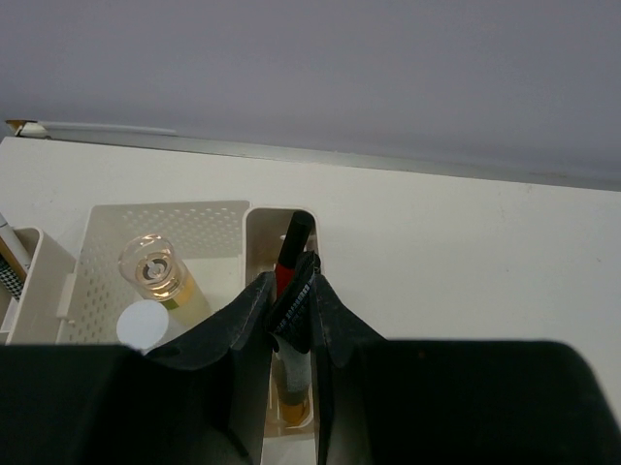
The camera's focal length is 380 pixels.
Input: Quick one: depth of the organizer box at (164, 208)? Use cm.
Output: About 28.3 centimetres.
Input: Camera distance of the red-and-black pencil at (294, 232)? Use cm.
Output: 21.7 centimetres, roughly.
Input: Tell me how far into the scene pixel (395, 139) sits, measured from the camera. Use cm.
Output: Its depth is about 43.3 centimetres.
